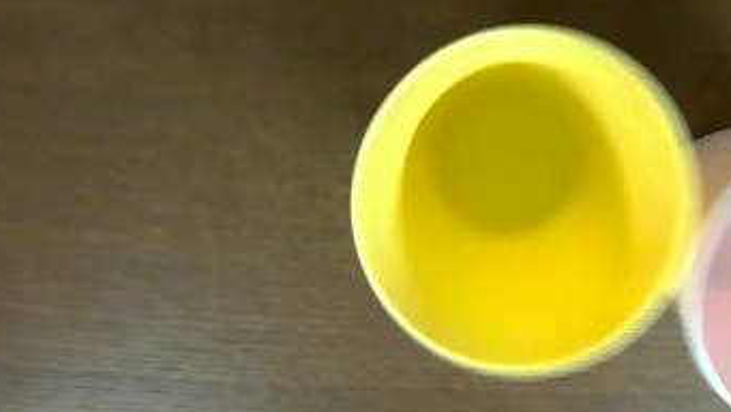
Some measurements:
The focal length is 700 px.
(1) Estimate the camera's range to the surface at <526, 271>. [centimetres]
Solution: 22 centimetres
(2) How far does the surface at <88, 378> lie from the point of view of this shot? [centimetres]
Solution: 28 centimetres
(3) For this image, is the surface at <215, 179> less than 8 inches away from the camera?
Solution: no
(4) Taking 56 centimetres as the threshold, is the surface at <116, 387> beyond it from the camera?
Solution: no
